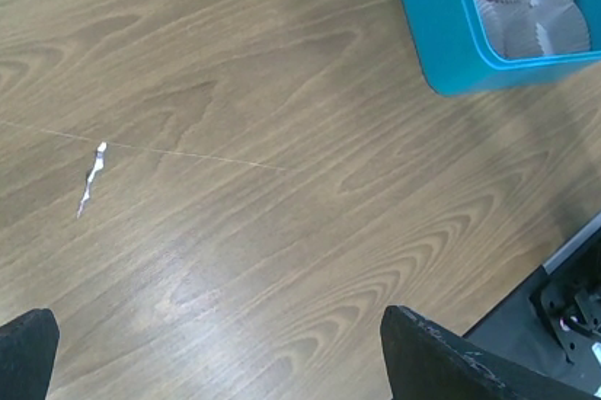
- If the teal box at (459, 60) is the target, which direction of camera turn would worsen the aim, left or right?
= left
- If someone blew on the teal box at (459, 60) from the side facing the middle of the photo, which way would it drift in the image, right or left?
= right
